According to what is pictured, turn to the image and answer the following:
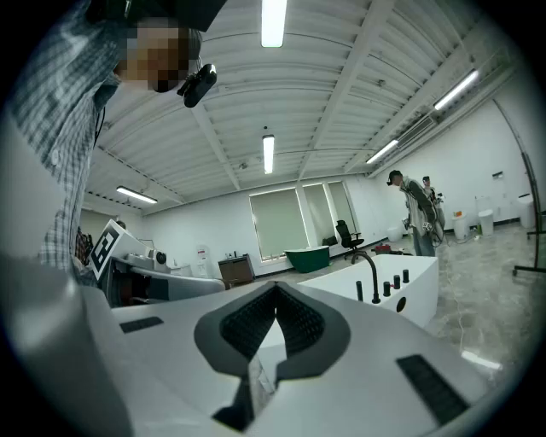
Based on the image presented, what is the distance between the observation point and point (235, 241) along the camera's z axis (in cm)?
373.6

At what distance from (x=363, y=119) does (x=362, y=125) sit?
22.9 cm

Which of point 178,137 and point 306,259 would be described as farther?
point 306,259

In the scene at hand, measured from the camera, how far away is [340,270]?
1252 millimetres

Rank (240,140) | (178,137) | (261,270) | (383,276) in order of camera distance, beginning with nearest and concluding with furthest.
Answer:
(383,276) < (178,137) < (240,140) < (261,270)

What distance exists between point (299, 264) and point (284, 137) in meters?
3.029

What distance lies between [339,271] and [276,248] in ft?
9.107

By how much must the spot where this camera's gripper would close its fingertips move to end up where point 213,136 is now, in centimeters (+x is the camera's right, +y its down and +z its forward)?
(-99.6, -135.8, 164.0)

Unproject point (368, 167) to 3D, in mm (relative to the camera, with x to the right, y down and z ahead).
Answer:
(3616, -1925, 4178)

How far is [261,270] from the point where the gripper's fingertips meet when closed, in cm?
391.7

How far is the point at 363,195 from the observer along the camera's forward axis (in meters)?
4.308

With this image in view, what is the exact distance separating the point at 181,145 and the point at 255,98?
1.493 meters

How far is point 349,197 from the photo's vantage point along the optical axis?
14.117 feet

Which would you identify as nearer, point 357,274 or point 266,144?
point 357,274

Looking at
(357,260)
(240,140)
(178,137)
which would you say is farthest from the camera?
(357,260)

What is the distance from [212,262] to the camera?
138.71 inches

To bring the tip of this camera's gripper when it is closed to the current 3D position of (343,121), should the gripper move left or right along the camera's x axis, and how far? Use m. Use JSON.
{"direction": "right", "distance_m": 1.349}

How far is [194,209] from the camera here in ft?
12.280

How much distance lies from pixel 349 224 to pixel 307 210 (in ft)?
5.497

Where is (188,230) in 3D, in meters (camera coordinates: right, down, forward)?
(-2.796, 0.438, 3.606)

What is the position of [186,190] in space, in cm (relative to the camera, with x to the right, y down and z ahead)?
(-264.4, -77.8, 330.0)

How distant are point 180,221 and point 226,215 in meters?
1.610

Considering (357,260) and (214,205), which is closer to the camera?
(357,260)

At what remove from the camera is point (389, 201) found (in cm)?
392.4

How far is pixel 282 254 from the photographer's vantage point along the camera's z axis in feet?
12.778

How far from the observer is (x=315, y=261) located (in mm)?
3179

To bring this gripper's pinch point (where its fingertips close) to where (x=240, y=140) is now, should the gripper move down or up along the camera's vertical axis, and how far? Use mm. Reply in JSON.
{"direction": "up", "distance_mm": 1474}
